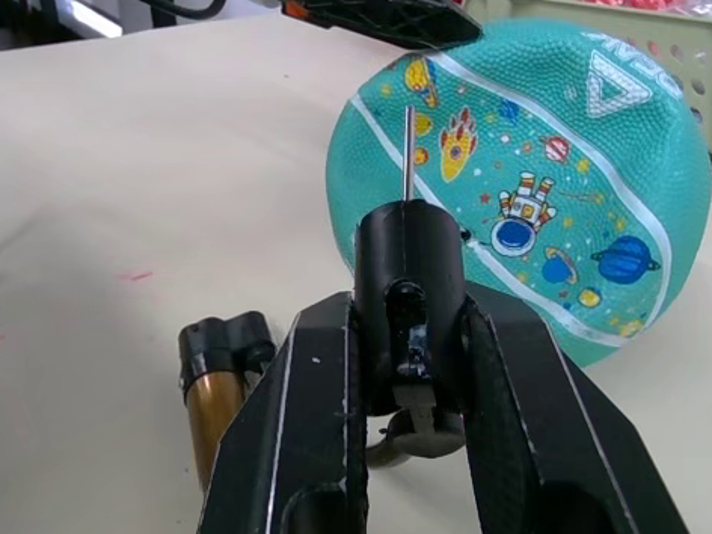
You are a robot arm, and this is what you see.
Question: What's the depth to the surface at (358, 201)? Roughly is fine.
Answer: 28 cm

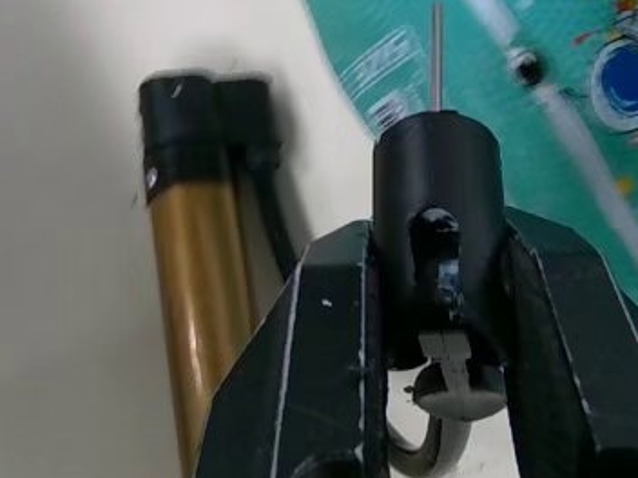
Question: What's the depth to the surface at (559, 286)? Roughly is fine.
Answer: 7 cm

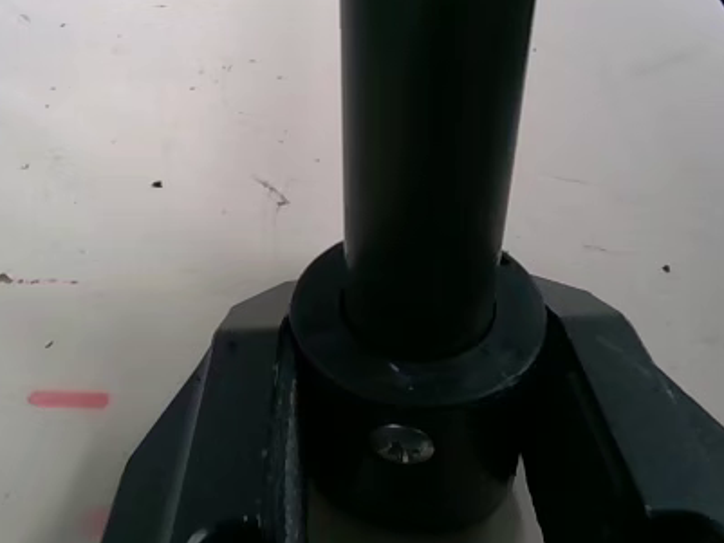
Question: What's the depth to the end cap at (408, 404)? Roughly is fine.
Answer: 7 cm

